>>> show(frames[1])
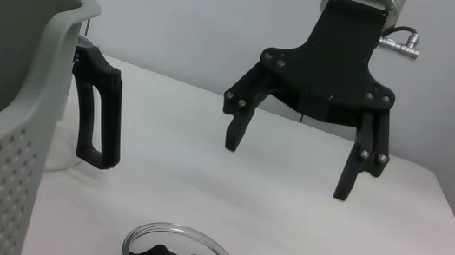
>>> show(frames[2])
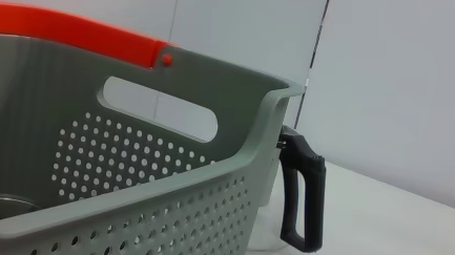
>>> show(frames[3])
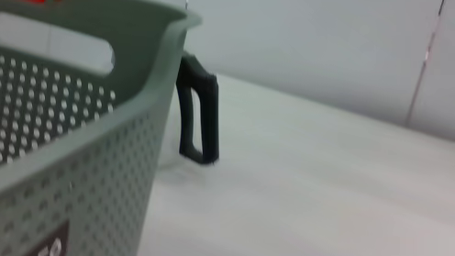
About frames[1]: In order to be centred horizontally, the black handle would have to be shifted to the right.
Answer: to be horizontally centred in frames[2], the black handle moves left.
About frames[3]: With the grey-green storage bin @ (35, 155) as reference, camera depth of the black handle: farther.
